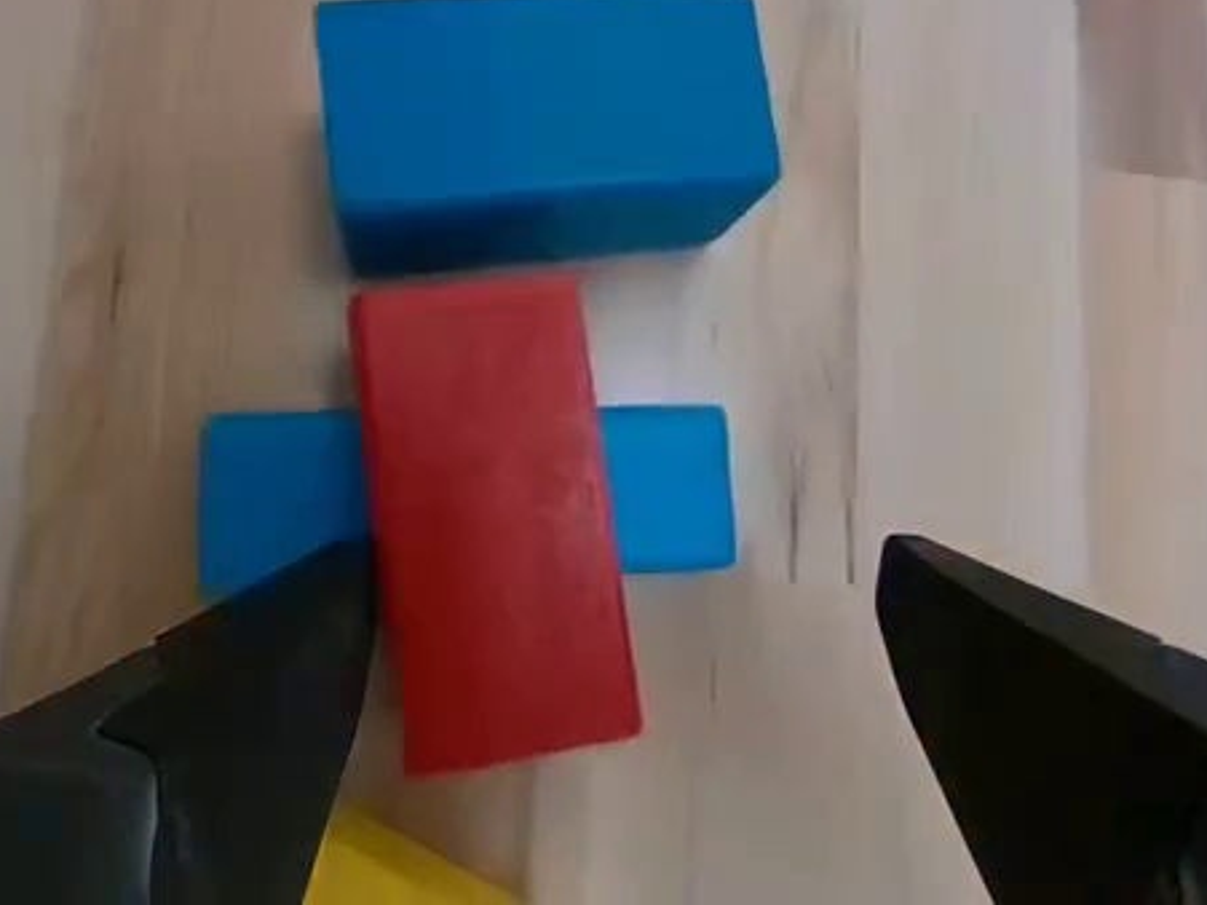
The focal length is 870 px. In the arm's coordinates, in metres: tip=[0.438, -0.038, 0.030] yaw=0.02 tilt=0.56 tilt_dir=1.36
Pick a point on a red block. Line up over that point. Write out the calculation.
Red block: pixel (488, 520)
Spot straight below the gripper: (628, 575)
Error right in the picture ≈ -0.018 m
Error up in the picture ≈ 0.006 m
Picture right, in the arm's axes = (cos(yaw), sin(yaw)) = (cos(0.02), sin(0.02)) = (1.000, 0.020)
Picture up, in the arm's axes = (-sin(yaw), cos(yaw)) = (-0.020, 1.000)
Move = error right × picture right + error up × picture up = -0.018 × (1.000, 0.020) + 0.006 × (-0.020, 1.000) = (-0.018, 0.006) m
Target = tip + move = (0.438, -0.038) + (-0.018, 0.006) = (0.420, -0.032) m
Length of the move = √((-0.018)² + 0.006²) = 0.019 m
Lined up before moving (within 0.02 m)? 0.019 < 0.02, so yes
